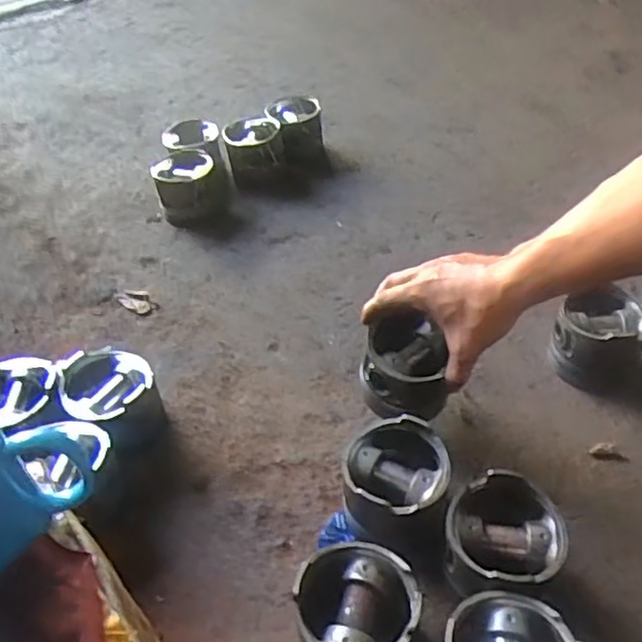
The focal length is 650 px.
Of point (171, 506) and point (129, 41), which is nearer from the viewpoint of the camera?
point (171, 506)

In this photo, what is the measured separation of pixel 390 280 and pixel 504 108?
757mm

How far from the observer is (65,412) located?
656 mm

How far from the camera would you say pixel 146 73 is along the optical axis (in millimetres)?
1439

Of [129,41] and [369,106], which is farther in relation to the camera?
[129,41]

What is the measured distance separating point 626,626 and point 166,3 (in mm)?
1777

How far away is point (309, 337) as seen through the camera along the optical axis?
2.656 feet

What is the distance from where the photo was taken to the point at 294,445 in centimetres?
69.5

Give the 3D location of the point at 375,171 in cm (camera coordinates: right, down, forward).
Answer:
(9.2, -25.1, 109.4)

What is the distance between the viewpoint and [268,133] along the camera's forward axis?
41.14 inches

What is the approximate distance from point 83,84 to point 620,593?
53.78 inches

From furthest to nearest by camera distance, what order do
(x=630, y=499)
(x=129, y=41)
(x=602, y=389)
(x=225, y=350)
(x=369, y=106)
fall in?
(x=129, y=41)
(x=369, y=106)
(x=225, y=350)
(x=602, y=389)
(x=630, y=499)

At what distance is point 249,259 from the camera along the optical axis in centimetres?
91.9

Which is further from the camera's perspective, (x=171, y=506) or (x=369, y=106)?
(x=369, y=106)

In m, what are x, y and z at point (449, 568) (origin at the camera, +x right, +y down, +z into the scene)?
(0.107, 0.207, 0.545)

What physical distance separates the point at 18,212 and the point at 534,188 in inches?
32.16

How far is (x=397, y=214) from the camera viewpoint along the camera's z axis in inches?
38.83

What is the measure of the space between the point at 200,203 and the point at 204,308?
0.655 ft

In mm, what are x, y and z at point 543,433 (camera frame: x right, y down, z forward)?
(236, 119, 691)

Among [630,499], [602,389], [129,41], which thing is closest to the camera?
[630,499]

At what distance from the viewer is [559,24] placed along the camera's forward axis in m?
1.503

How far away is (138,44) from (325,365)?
1.149 m

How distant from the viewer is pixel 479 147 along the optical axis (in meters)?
1.127
